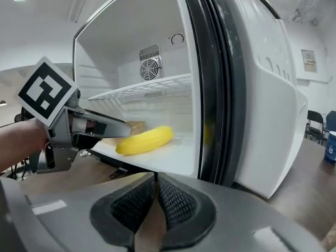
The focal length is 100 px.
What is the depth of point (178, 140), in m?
0.32
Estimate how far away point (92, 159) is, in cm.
34.1
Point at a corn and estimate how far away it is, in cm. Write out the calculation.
Location: (145, 139)
Endpoints: (115, 151), (172, 133)
Span in pixels = sqrt((172 - 115)^2 + (151 - 133)^2) = 60 px
Real span ≈ 15.9 cm
Distance = focal length * real span / span in pixels = 100 * 15.9 / 60 = 26.5 cm
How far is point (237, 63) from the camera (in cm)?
7.2
